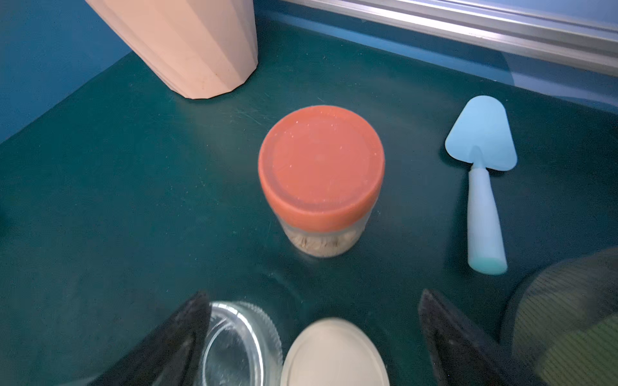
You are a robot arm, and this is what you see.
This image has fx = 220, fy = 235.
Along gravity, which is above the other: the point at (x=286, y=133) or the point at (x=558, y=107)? The point at (x=286, y=133)
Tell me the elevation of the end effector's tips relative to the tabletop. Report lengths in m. About 0.114 m
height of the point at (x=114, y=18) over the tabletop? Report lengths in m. About 0.115 m
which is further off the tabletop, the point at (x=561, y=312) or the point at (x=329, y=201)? The point at (x=329, y=201)
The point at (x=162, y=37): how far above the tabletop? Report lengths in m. About 0.095 m
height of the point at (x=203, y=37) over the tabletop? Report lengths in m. About 0.089 m
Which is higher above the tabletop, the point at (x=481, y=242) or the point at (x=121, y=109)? The point at (x=481, y=242)
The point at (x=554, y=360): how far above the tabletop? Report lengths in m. About 0.025 m
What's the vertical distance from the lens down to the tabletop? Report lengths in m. About 0.222 m
